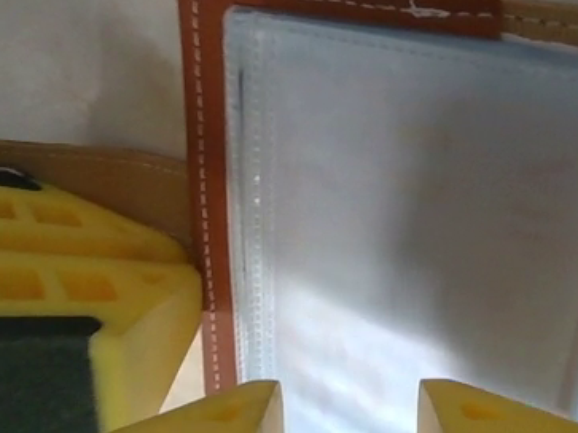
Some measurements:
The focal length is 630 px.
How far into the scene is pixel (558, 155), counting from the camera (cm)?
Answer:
~7.9 cm
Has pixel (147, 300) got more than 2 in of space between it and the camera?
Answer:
yes
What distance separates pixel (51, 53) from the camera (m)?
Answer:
~0.143 m
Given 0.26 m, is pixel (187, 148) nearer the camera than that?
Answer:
yes
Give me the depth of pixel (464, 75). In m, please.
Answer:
~0.082 m
